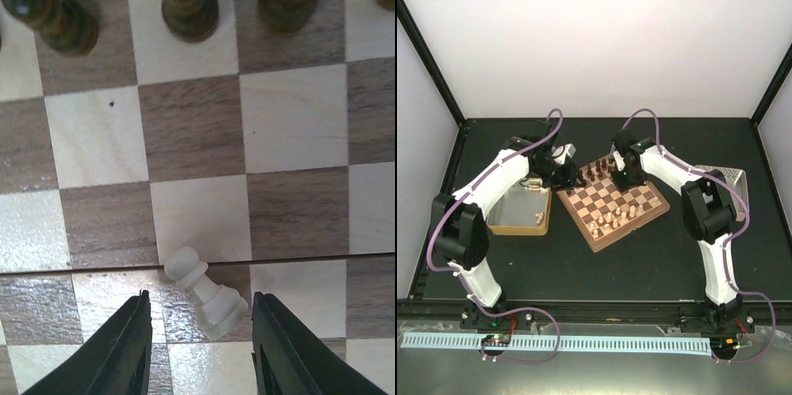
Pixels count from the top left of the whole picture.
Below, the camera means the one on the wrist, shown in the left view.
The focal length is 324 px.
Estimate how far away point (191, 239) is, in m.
0.105
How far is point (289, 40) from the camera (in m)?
0.092
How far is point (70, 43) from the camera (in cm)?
9.1
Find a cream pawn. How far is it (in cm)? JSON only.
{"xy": [207, 292], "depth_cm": 9.8}
